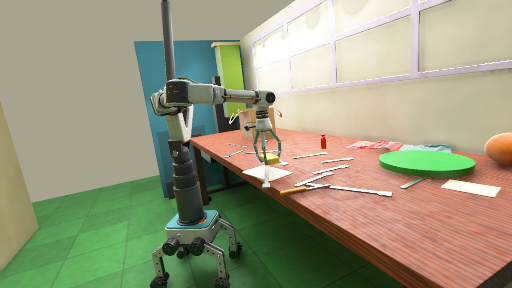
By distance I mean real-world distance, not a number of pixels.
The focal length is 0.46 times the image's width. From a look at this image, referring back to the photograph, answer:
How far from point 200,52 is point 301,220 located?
2.319 m

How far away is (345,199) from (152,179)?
3.807 meters

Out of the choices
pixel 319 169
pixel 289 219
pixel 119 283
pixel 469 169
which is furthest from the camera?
pixel 289 219

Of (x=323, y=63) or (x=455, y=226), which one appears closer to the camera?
(x=455, y=226)

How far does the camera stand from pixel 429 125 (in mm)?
1299

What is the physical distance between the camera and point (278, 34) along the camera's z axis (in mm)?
2426

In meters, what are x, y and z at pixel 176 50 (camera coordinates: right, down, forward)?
(-0.961, -1.130, 2.965)

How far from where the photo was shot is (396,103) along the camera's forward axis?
1444mm

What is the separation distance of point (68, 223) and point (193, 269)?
1.911 meters

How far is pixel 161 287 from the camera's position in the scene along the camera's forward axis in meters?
1.510

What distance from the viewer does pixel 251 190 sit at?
3.057 meters

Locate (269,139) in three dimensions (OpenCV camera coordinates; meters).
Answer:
(0.113, -0.038, 2.060)

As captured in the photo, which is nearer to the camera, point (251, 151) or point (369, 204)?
point (369, 204)

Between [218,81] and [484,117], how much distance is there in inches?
101.52

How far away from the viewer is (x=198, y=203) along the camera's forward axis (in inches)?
61.14

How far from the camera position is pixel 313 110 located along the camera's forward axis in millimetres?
2149

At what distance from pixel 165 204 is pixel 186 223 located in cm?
155.5

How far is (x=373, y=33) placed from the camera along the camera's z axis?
149.6cm

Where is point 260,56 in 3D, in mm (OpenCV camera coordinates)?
(52, -1014, 2843)

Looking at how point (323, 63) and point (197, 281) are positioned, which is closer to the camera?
point (197, 281)

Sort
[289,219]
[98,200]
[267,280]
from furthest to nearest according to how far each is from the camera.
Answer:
[98,200]
[289,219]
[267,280]

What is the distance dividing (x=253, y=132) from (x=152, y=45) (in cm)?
179.2

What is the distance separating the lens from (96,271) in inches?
71.78
